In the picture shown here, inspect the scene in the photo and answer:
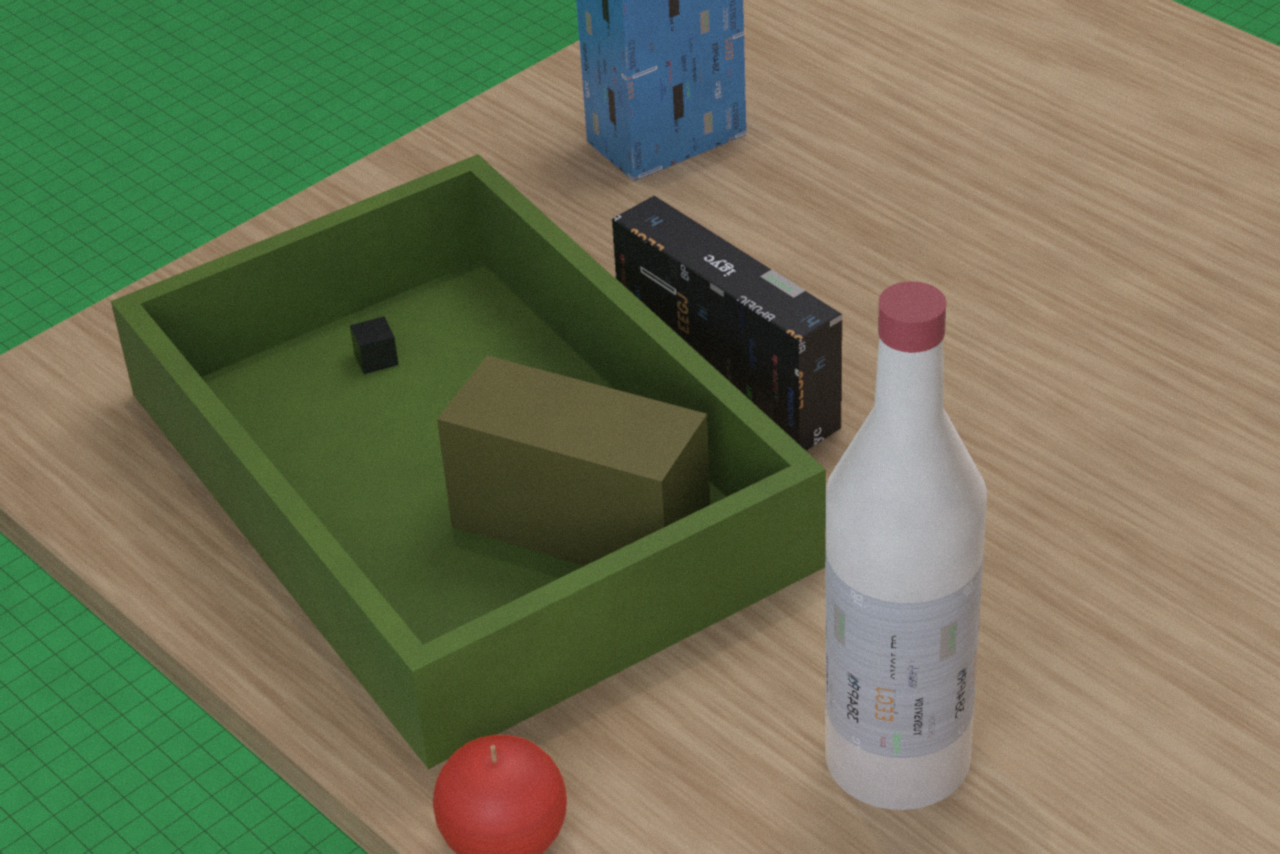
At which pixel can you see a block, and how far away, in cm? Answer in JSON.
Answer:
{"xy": [568, 462], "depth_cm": 133.7}

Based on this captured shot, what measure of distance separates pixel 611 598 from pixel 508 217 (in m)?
0.345

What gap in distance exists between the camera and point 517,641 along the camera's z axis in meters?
1.265

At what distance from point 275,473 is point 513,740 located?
23.5cm

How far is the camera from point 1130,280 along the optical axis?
61.68 inches

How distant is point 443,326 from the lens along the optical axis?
1560 millimetres

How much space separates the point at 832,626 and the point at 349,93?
2279 millimetres

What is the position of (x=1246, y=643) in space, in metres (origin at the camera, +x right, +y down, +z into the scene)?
(0.330, 0.118, 1.321)

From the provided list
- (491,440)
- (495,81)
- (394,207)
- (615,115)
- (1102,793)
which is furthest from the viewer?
(495,81)

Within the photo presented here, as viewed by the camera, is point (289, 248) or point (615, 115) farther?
point (615, 115)

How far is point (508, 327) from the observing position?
155.6 cm

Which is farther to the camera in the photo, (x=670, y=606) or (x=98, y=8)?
(x=98, y=8)

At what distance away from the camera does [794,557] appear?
4.462 feet

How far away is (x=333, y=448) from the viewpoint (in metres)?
1.475

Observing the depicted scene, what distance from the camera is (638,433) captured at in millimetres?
1345

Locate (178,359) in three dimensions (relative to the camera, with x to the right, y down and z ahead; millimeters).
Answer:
(-273, -40, 1433)

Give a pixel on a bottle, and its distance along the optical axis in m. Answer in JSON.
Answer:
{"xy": [903, 576], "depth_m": 1.135}

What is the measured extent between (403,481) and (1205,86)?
0.673 metres

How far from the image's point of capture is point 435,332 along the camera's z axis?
1556mm
